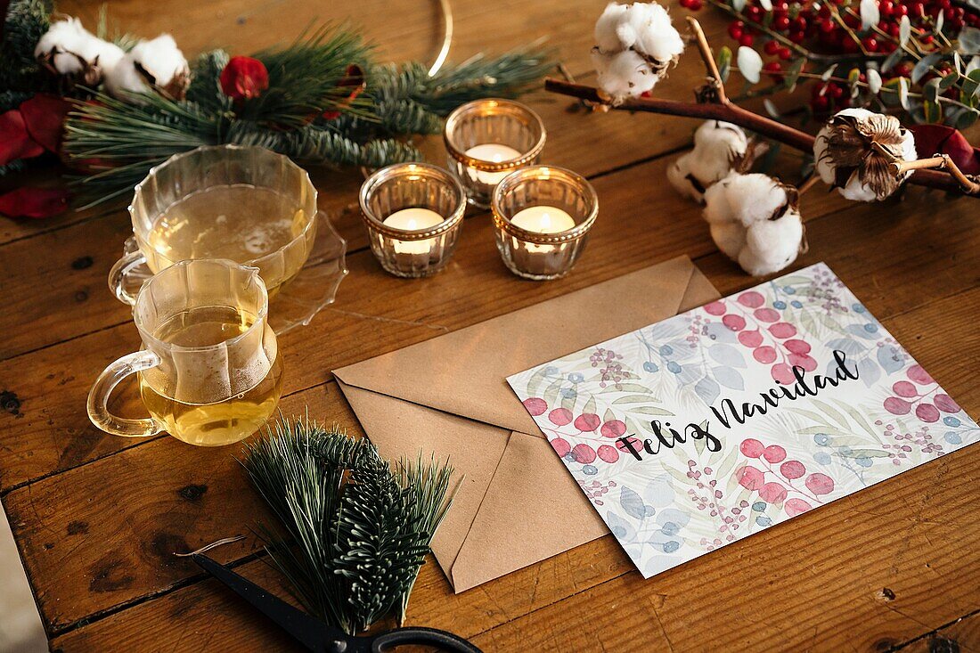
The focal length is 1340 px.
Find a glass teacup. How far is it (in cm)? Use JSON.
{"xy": [221, 216], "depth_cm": 73.8}
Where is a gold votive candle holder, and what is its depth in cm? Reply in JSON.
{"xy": [543, 220], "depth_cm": 75.1}
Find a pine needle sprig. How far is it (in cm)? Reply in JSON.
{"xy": [344, 518], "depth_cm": 62.3}
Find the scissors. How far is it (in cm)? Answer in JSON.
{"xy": [324, 632], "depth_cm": 60.2}
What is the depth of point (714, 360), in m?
0.713
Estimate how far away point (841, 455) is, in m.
0.673
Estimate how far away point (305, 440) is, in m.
0.653
